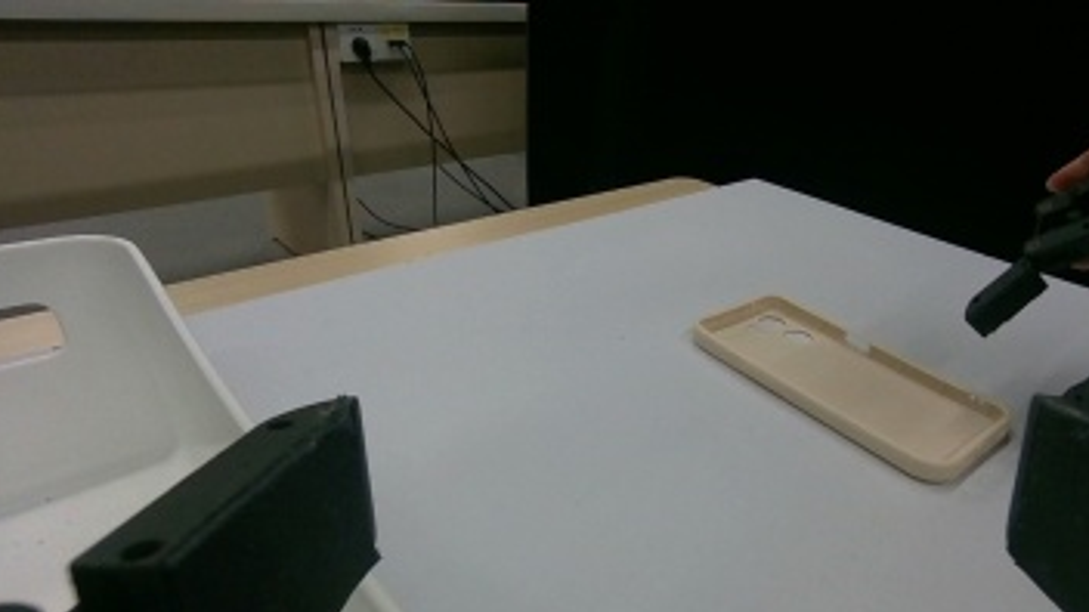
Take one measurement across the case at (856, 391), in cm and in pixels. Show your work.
Physical span ≈ 17.4 cm
Opposite edges: (708, 318), (988, 456)
Apparent span = √((988 - 708)² + (456 - 318)²) = 312 px
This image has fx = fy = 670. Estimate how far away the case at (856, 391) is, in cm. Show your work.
Depth = focal length · physical span / apparent span = 670 · 17.4 / 312 = 37.4 cm
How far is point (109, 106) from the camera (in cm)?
127.4
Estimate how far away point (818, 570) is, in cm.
25.9
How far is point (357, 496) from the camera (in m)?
0.088
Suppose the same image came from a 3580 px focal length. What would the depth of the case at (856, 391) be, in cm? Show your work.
Depth = focal length · physical span / apparent span = 3580 · 17.4 / 312 = 199.7 cm
